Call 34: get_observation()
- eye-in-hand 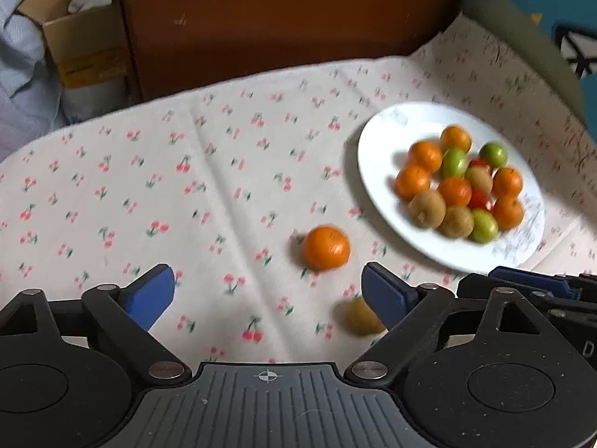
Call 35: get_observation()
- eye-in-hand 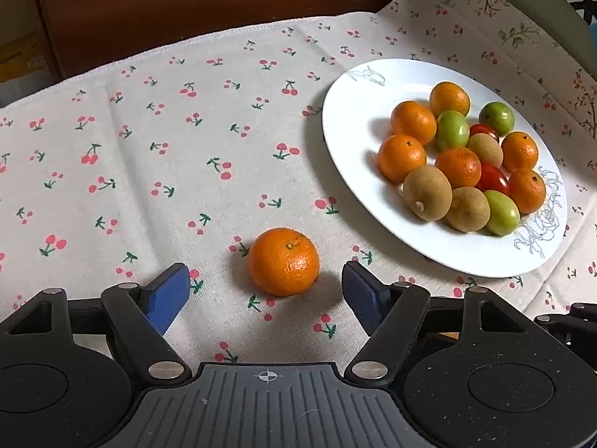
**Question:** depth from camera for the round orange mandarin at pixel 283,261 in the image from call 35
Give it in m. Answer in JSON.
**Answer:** {"result_m": 0.149}

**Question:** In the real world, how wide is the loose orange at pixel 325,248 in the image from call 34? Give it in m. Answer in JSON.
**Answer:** {"result_m": 0.035}

